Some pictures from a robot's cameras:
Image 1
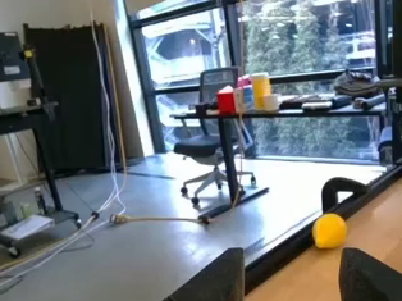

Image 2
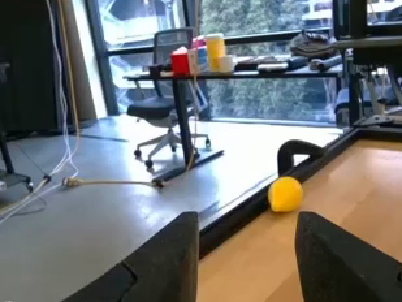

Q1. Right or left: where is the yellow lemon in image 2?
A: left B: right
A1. B

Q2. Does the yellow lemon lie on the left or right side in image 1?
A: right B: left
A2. A

